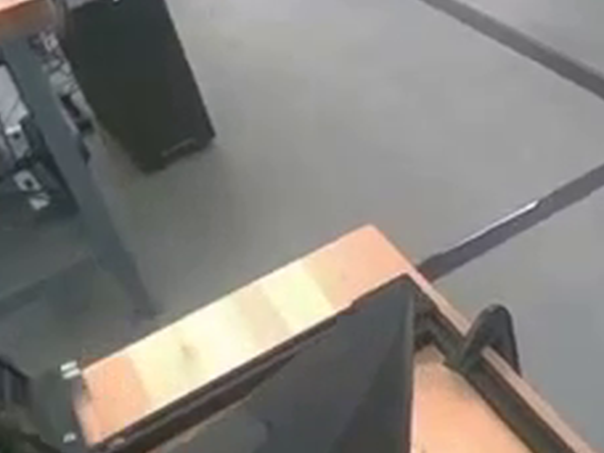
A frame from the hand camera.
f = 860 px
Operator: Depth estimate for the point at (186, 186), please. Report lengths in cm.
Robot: 281 cm
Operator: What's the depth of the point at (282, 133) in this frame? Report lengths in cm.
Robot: 289 cm
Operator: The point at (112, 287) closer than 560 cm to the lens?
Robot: Yep
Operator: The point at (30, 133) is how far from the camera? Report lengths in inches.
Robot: 107 in
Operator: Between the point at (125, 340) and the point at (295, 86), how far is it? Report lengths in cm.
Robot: 124 cm
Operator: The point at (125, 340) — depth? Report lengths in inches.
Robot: 89 in
